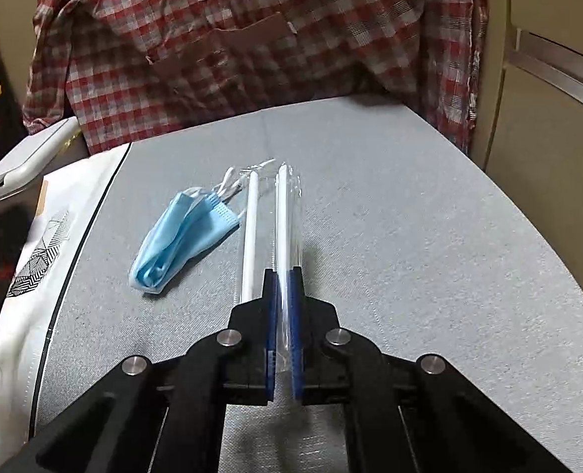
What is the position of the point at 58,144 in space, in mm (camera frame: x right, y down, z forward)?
(-421, -154, 418)

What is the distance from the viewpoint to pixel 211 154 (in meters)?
0.33

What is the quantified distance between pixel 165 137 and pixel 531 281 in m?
0.44

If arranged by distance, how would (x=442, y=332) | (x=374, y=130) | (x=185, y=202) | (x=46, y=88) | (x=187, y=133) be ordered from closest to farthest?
(x=442, y=332), (x=185, y=202), (x=374, y=130), (x=187, y=133), (x=46, y=88)

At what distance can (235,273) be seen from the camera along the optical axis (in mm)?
208

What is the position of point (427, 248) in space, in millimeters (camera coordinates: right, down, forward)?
(96, 10, 202)

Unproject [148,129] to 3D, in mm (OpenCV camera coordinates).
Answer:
(-296, -218, 557)

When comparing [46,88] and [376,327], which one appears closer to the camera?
[376,327]

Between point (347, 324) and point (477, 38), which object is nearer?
point (347, 324)

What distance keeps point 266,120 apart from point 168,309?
277mm

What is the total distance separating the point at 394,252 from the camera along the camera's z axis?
0.20 m

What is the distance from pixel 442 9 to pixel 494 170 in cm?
19.3

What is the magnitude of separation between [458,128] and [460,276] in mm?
212

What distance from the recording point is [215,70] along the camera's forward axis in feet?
1.50

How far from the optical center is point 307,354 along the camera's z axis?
0.08 metres

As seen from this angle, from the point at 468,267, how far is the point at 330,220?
11.0 cm

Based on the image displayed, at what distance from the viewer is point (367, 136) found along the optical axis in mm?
318

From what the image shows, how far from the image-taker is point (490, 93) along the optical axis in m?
0.24

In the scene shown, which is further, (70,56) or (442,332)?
(70,56)

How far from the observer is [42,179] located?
376mm

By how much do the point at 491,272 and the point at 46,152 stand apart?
0.61 metres

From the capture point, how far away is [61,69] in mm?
407

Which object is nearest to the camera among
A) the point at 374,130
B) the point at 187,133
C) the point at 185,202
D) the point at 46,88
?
the point at 185,202
